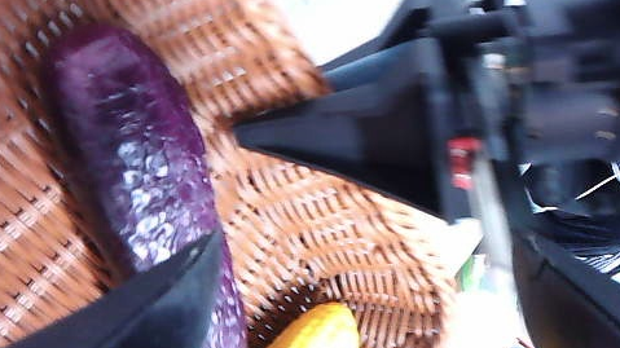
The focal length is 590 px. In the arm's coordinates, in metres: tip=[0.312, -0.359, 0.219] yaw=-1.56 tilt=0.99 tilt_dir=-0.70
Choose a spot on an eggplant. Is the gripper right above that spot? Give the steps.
Eggplant: at (137, 181)
Where the gripper would land: (366, 249)
Offset right in the image: about -0.012 m
Offset up in the image: about 0.032 m
Image right, in the arm's axes = (cos(yaw), sin(yaw)) = (cos(-1.56), sin(-1.56)) = (0.011, -1.000)
Image up, in the arm's axes = (-sin(yaw), cos(yaw)) = (1.000, 0.011)
Move = offset right * image right + offset up * image up = -0.012 * (0.011, -1.000) + 0.032 * (1.000, 0.011) = (0.032, 0.012) m
Goal = tip + move = (0.312, -0.359) + (0.032, 0.012) = (0.344, -0.347) m
Distance to move = sqrt(0.032^2 + 0.012^2) = 0.034 m
Lined up (within 0.02 m)? 0.034 >= 0.02, so no
